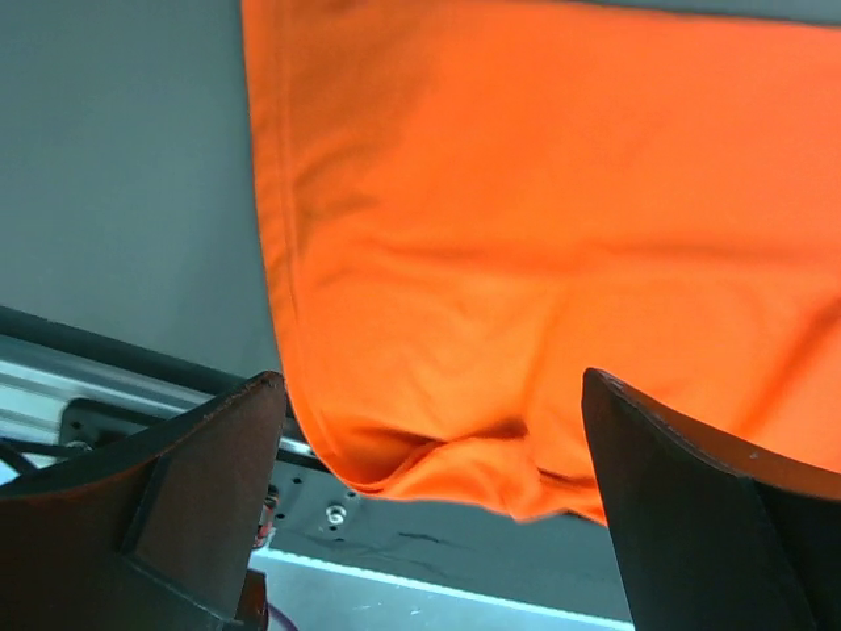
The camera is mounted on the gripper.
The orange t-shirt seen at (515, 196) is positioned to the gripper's right.
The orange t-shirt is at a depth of 26 centimeters.
